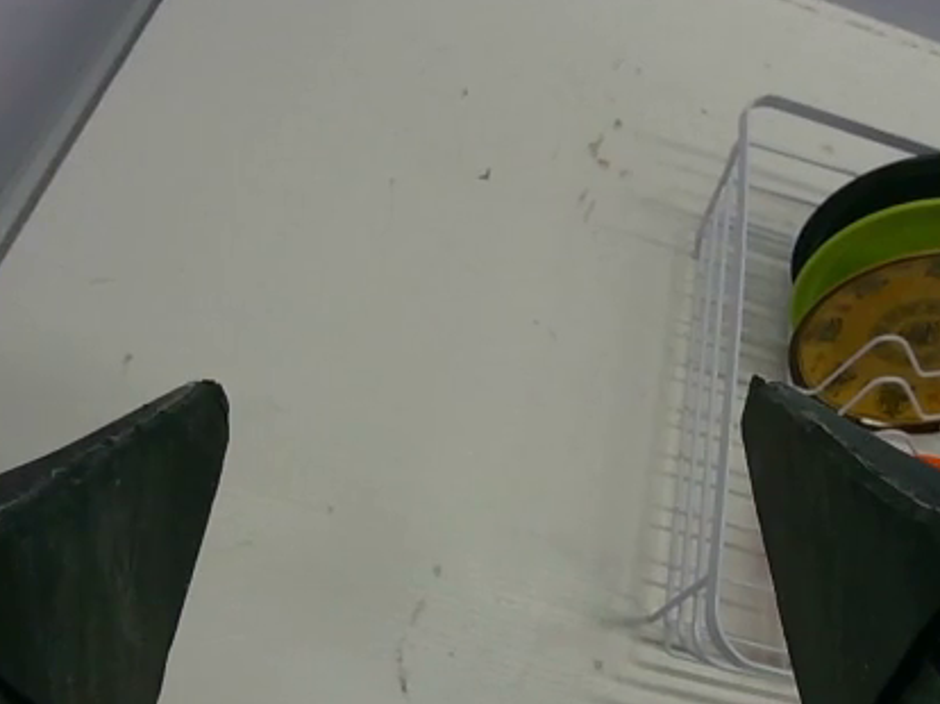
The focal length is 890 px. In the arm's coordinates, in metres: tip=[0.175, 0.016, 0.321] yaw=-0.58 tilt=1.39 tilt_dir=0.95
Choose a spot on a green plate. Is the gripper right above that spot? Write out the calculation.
Green plate: pixel (936, 225)
Going straight down, the gripper lands at: (346, 691)
Error right in the image: about 0.271 m
Error up in the image: about 0.212 m
Image right, in the arm's axes = (cos(yaw), sin(yaw)) = (cos(-0.58), sin(-0.58)) = (0.836, -0.548)
Image up, in the arm's axes = (-sin(yaw), cos(yaw)) = (0.548, 0.836)
Move = error right * image right + error up * image up = 0.271 * (0.836, -0.548) + 0.212 * (0.548, 0.836) = (0.343, 0.029) m
Target = tip + move = (0.175, 0.016) + (0.343, 0.029) = (0.518, 0.045) m
Length of the move = sqrt(0.343^2 + 0.029^2) = 0.344 m
Lined up (within 0.02 m)? 0.344 >= 0.02, so no
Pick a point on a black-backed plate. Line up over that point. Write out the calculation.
Black-backed plate: pixel (922, 176)
Going straight down, the gripper lands at: (346, 691)
Error right in the image: about 0.273 m
Error up in the image: about 0.247 m
Image right, in the arm's axes = (cos(yaw), sin(yaw)) = (cos(-0.58), sin(-0.58)) = (0.836, -0.548)
Image up, in the arm's axes = (-sin(yaw), cos(yaw)) = (0.548, 0.836)
Move = error right * image right + error up * image up = 0.273 * (0.836, -0.548) + 0.247 * (0.548, 0.836) = (0.364, 0.057) m
Target = tip + move = (0.175, 0.016) + (0.364, 0.057) = (0.539, 0.073) m
Length of the move = sqrt(0.364^2 + 0.057^2) = 0.368 m
Lined up before moving (within 0.02 m)? 0.368 >= 0.02, so no
